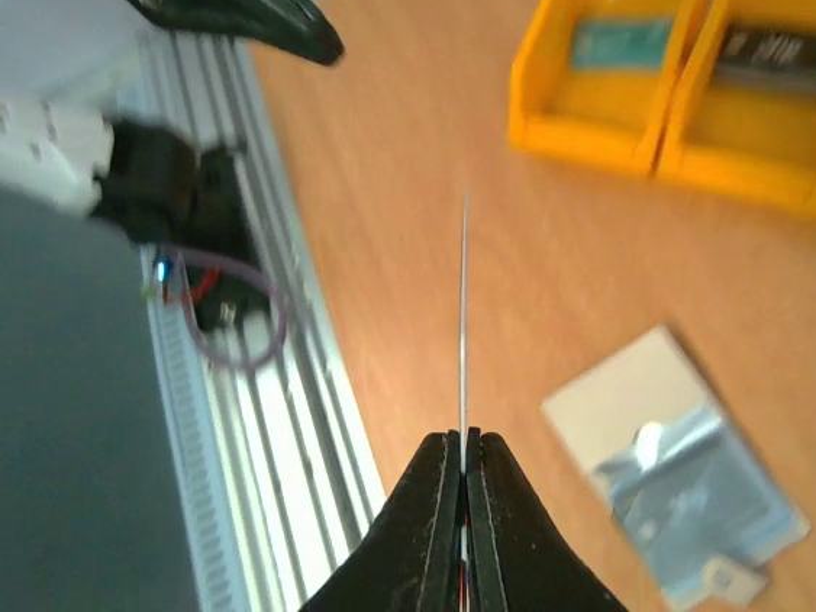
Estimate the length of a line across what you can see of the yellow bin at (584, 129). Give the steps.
Actual span ≈ 12.0 cm
Edge pixels: (534, 18), (678, 66)
Span in pixels = √((678 − 534)² + (66 − 18)²) = 152 px
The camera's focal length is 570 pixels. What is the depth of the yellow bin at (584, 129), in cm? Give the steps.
Depth = focal length × actual span ÷ span in pixels = 570 × 12.0 ÷ 152 = 45.0 cm
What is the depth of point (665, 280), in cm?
43.8
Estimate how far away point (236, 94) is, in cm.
62.2
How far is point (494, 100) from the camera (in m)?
0.535
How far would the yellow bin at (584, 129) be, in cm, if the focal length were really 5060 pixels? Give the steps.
Depth = focal length × actual span ÷ span in pixels = 5060 × 12.0 ÷ 152 = 399.5 cm
